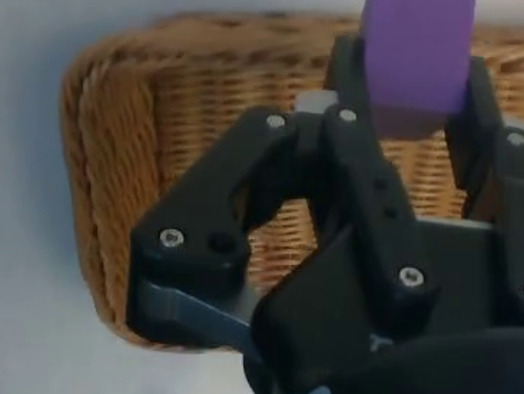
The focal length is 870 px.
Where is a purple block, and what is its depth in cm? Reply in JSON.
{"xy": [418, 7], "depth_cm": 21.3}
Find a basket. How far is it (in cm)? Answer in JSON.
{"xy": [152, 96], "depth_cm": 40.2}
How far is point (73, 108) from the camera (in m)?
0.341
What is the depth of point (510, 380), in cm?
11.3
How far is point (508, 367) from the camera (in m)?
0.115
